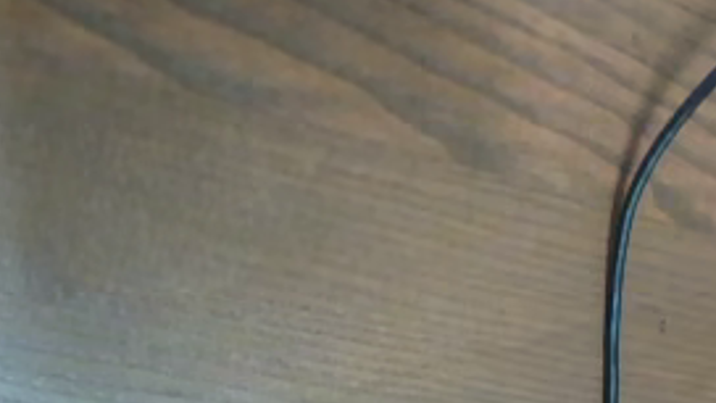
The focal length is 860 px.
Input: Depth estimate for the spot at pixel (243, 285), please. Answer in cm.
Output: 24.3 centimeters.
Input: I need the actual distance from the spot at pixel (477, 61) to the spot at pixel (409, 206), not the on-screen one. Answer in cm.
Output: 5.1 centimeters.
Input: From this vantage point, how far off is the spot at pixel (477, 61), in cm?
Output: 27.1 centimeters.
